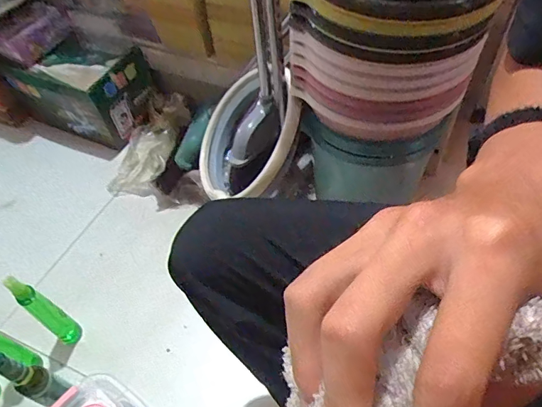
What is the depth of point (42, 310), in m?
0.74
